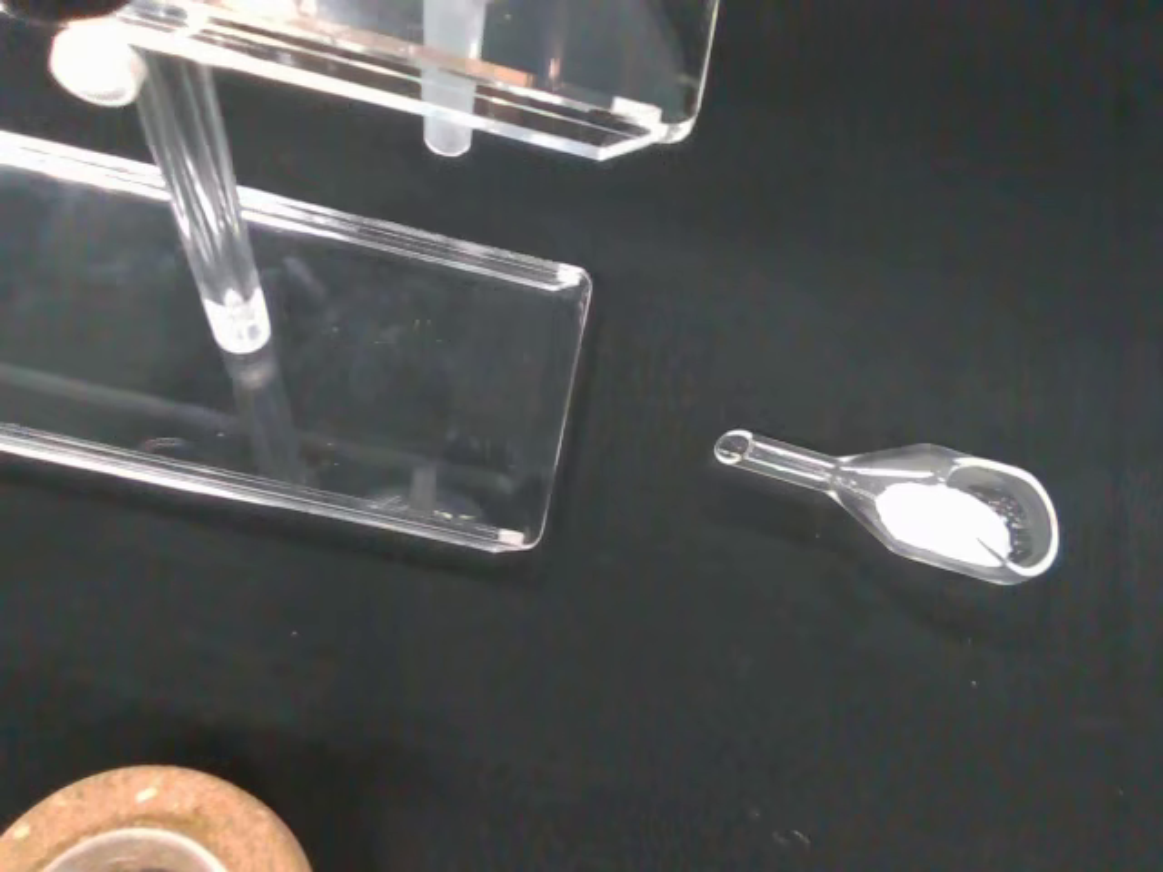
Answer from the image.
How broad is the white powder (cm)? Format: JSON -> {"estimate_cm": 2.1}
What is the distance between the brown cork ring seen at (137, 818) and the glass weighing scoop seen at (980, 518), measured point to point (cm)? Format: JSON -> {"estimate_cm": 24.8}
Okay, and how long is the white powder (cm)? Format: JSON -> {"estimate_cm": 4.3}
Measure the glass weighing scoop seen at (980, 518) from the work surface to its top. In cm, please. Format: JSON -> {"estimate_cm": 1.9}
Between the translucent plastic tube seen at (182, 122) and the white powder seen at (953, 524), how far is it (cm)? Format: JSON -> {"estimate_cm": 24.3}
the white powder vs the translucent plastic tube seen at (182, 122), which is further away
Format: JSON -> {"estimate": "white powder"}
